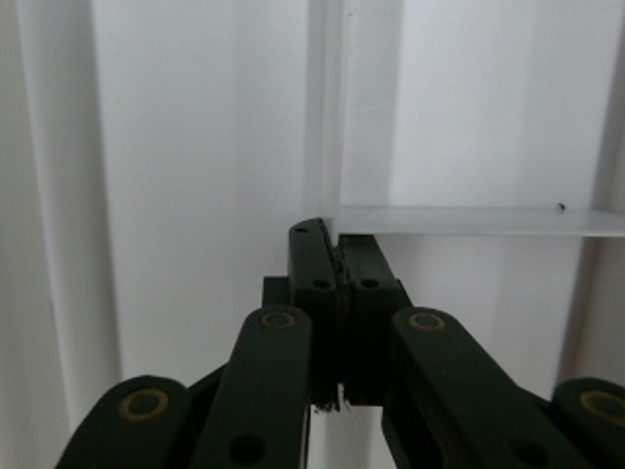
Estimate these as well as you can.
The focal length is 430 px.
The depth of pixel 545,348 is 0.174 meters.
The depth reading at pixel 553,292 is 0.169 meters.
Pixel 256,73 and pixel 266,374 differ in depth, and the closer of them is pixel 266,374.
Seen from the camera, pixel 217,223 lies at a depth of 0.164 meters.
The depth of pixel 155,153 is 0.158 meters.
